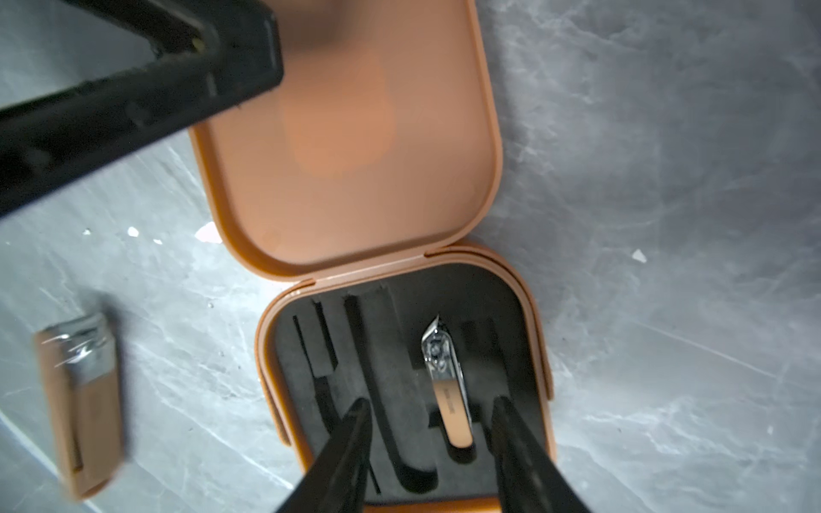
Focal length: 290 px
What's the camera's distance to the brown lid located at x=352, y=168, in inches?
Estimated at 4.1 inches.
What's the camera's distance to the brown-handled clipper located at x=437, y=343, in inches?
Estimated at 4.2 inches.
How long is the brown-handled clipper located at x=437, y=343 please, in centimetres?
Maybe 4.9 centimetres.
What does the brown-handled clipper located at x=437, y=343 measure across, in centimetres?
It's about 1.2 centimetres across.
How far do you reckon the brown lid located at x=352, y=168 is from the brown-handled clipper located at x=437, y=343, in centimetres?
About 6.7 centimetres.
